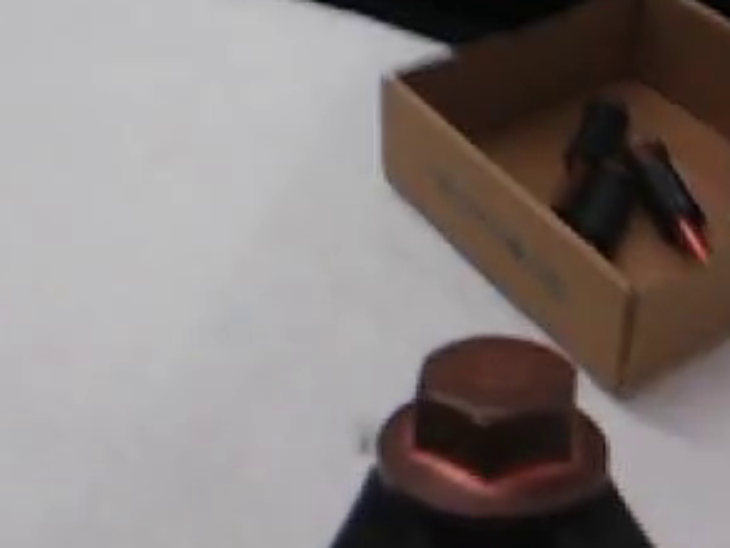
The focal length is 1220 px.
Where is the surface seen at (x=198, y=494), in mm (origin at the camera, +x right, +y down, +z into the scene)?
(-52, 69, 394)

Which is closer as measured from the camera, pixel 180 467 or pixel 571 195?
pixel 180 467

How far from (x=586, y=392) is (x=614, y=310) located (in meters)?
0.04

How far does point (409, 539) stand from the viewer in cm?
10.1

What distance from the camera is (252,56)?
575mm

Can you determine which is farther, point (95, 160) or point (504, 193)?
point (95, 160)

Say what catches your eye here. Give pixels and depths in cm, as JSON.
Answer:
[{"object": "bolt", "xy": [489, 429], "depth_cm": 10.2}]

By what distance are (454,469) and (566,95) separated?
17.70 inches

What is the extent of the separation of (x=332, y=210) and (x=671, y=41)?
0.556ft

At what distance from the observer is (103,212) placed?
49.3 cm

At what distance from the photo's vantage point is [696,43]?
51.1 centimetres

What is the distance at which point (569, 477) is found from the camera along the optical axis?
0.10 meters

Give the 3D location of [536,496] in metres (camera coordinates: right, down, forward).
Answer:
(0.014, 0.019, 0.102)

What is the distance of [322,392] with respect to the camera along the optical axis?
1.389ft

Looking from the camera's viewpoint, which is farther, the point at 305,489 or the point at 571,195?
the point at 571,195

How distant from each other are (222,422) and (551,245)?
4.94 inches

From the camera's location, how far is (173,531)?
0.38 metres

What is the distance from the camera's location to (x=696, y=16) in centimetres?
50.4
